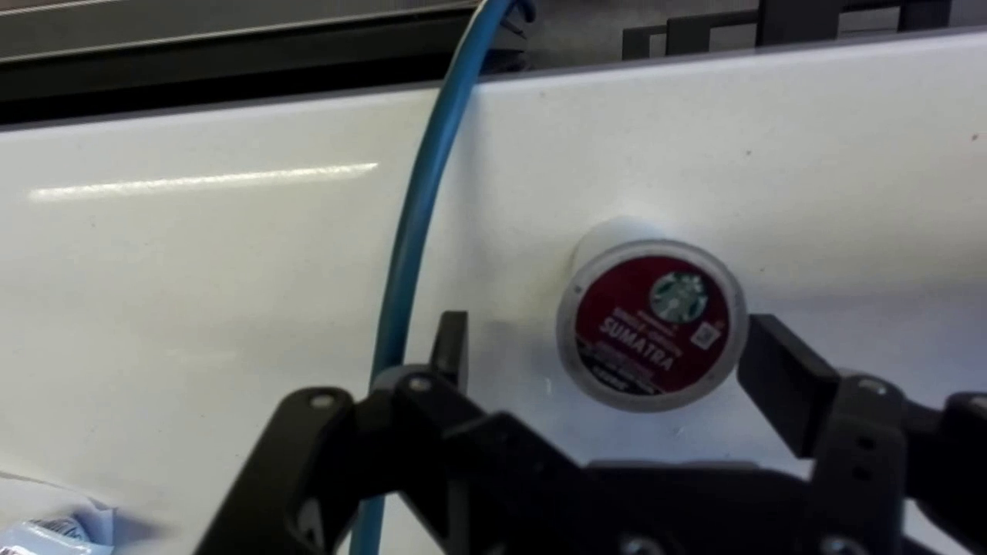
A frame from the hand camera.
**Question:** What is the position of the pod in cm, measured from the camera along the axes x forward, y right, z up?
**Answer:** (14.7, 4.0, -1.2)

